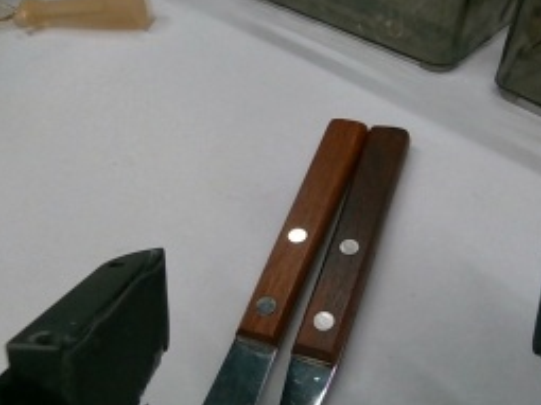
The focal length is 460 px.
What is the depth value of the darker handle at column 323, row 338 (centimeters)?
12.5
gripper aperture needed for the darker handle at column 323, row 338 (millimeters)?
13
